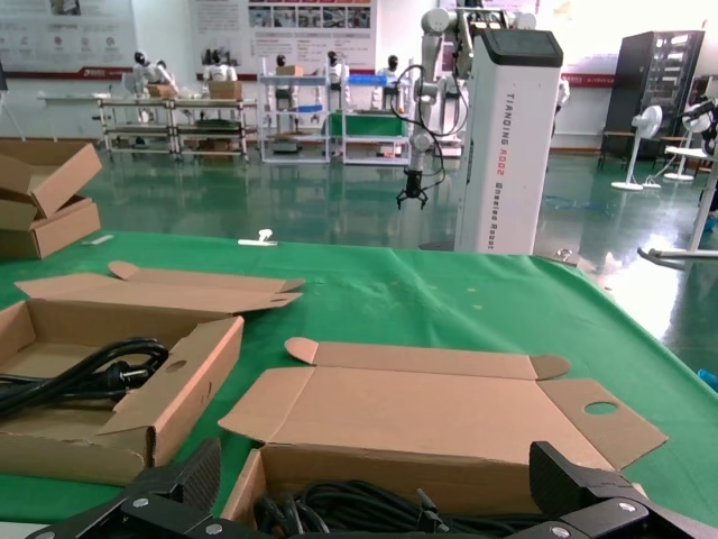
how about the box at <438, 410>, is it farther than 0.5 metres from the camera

no

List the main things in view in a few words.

Cardboard boxes, black cables, green cloth, gripper fingers, white robot, shelves, fans

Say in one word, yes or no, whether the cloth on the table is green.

Yes

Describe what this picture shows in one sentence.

Open cardboard boxes holding black cables sit on a green-covered table in front of a gripper, with a white robot and shelves in the room behind.

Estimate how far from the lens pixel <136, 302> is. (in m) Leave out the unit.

0.491

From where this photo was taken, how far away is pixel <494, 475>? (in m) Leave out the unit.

0.300

